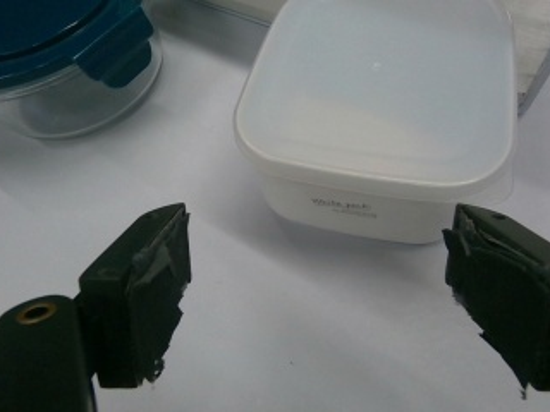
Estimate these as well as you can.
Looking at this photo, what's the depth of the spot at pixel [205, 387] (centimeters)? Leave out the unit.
17.0

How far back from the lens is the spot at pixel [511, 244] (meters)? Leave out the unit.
0.074

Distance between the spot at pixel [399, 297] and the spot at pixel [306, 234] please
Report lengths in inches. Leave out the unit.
2.2

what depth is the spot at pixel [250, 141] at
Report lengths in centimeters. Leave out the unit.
15.3

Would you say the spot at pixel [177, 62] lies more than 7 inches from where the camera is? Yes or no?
Yes

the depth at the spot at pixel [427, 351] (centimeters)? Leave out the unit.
16.4

